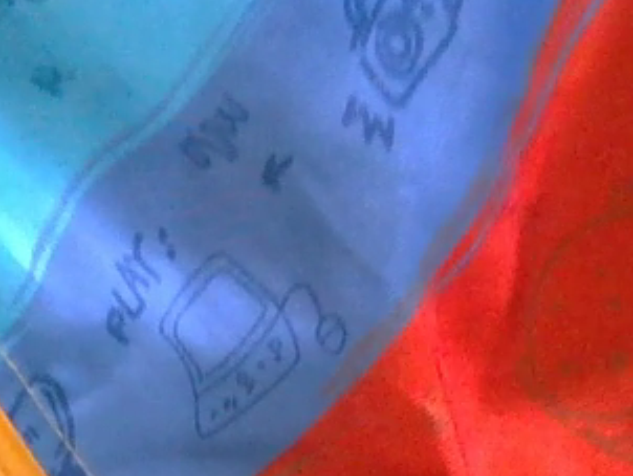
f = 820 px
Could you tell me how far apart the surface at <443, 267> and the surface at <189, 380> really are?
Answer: about 4.5cm
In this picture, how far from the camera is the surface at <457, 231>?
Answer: about 9.8cm
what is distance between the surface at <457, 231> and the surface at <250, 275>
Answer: about 3.2cm
